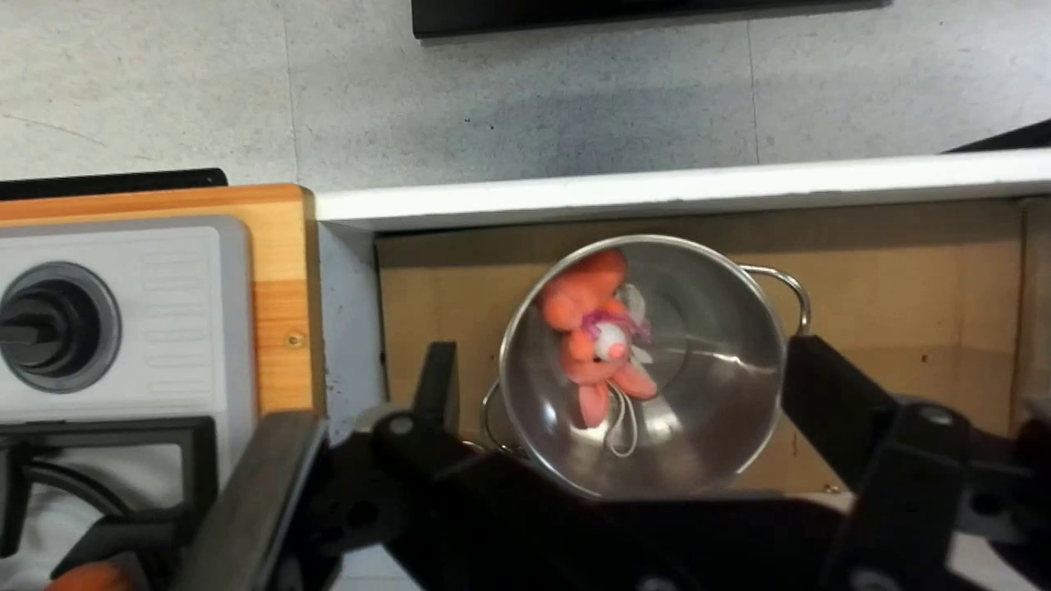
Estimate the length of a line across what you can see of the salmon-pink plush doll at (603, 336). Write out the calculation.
Physical size ≈ 4.2 cm
Edge pixels: (560, 353), (638, 323)
Size in pixels = √((638 - 560)² + (353 - 323)²) = 84 px
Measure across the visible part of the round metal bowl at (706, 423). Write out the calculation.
Physical size ≈ 12.3 cm
Edge pixels: (508, 325), (778, 414)
Size in pixels = √((778 - 508)² + (414 - 325)²) = 284 px
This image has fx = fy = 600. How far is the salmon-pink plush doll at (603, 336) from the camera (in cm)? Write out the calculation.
Distance from the camera = focal length · physical size / size in pixels = 600 · 4.2 / 84 = 30.0 cm
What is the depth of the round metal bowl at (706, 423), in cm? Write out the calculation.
Distance from the camera = focal length · physical size / size in pixels = 600 · 12.3 / 284 = 26.0 cm
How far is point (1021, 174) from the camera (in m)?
0.22
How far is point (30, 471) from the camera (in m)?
0.21
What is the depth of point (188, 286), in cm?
22.2
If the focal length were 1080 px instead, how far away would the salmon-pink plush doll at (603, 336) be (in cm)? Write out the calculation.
Distance from the camera = focal length · physical size / size in pixels = 1080 · 4.2 / 84 = 54.0 cm
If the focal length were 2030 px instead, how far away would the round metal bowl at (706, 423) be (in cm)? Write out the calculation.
Distance from the camera = focal length · physical size / size in pixels = 2030 · 12.3 / 284 = 87.9 cm
